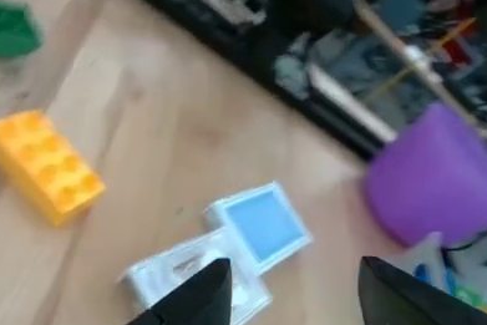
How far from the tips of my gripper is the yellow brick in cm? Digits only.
18.1
